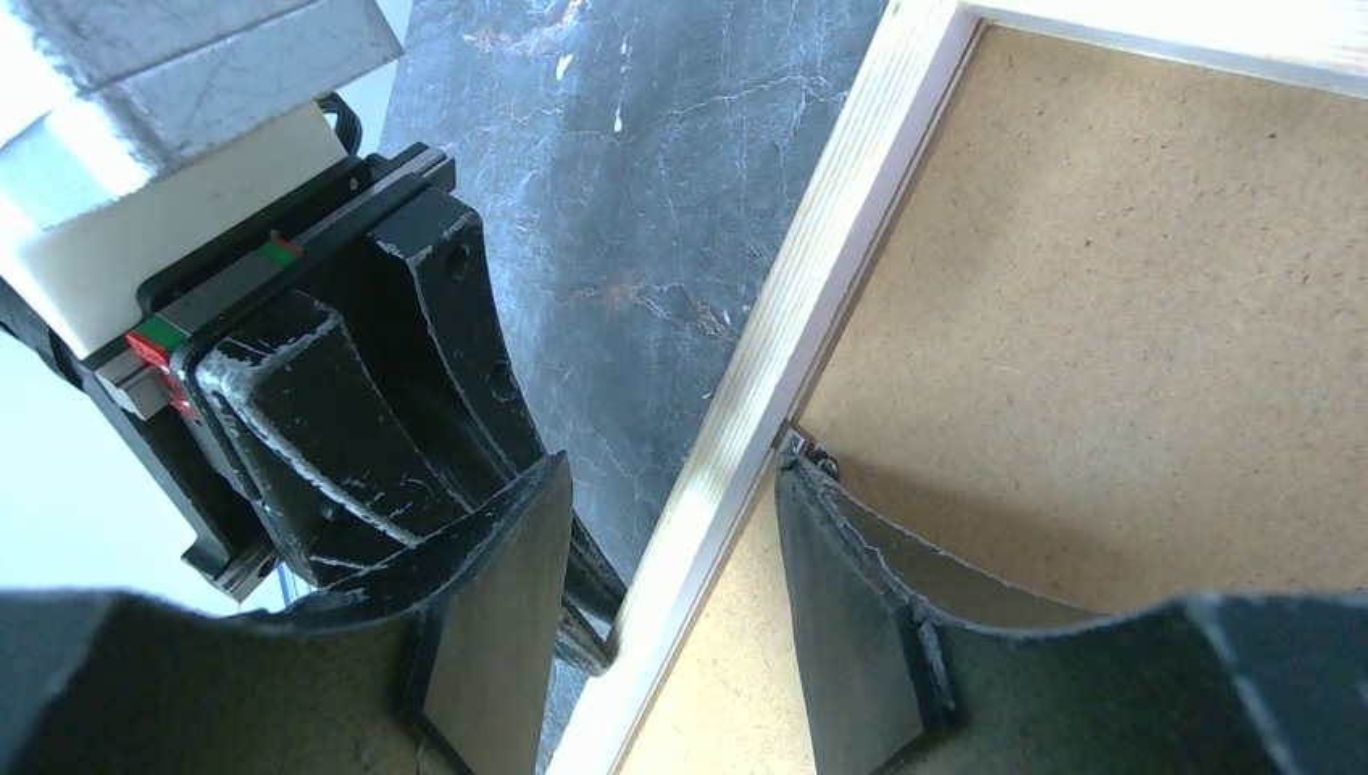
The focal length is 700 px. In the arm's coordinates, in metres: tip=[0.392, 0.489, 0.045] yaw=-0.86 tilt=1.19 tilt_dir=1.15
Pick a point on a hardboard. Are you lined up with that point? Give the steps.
Hardboard: pixel (1089, 399)
Spot straight below the gripper: (724, 468)
Gap right in the picture ≈ 0.073 m
Gap up in the picture ≈ 0.011 m
Picture right, in the arm's axes = (cos(yaw), sin(yaw)) = (cos(-0.86), sin(-0.86)) = (0.652, -0.758)
Picture up, in the arm's axes = (-sin(yaw), cos(yaw)) = (0.758, 0.652)
Move = gap right × picture right + gap up × picture up = 0.073 × (0.652, -0.758) + 0.011 × (0.758, 0.652) = (0.056, -0.048) m
Target = tip + move = (0.392, 0.489) + (0.056, -0.048) = (0.448, 0.441) m
Distance to move = √(0.056² + (-0.048)²) = 0.074 m
Lined up (within 0.02 m)? 0.074 ≥ 0.02, so no
